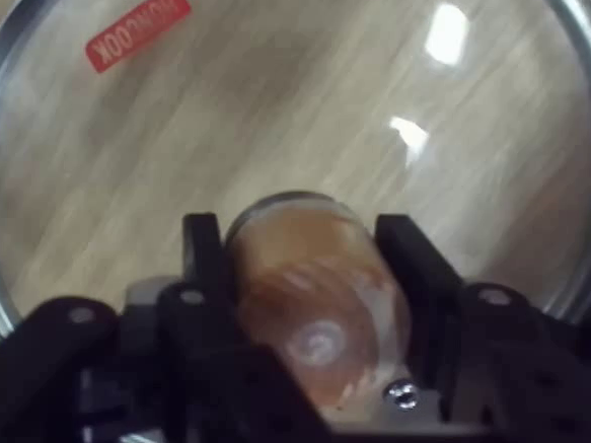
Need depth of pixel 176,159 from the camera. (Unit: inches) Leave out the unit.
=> 8.1
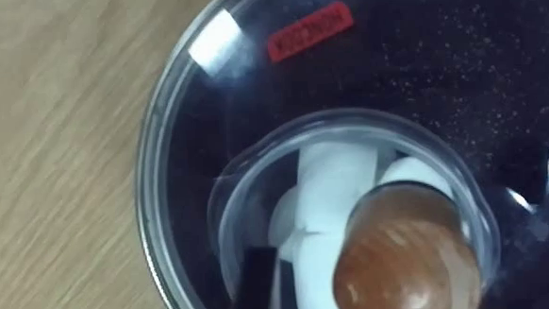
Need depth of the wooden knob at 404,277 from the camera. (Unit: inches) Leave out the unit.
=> 5.8
